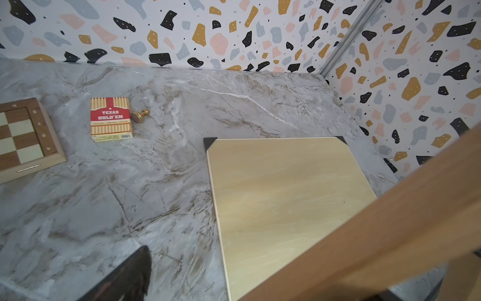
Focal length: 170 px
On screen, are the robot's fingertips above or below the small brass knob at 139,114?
Below.
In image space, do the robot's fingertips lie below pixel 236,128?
Yes.
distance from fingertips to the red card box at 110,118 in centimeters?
36.6 centimeters.
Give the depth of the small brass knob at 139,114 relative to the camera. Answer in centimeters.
35.8 centimeters.
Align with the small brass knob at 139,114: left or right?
Left.
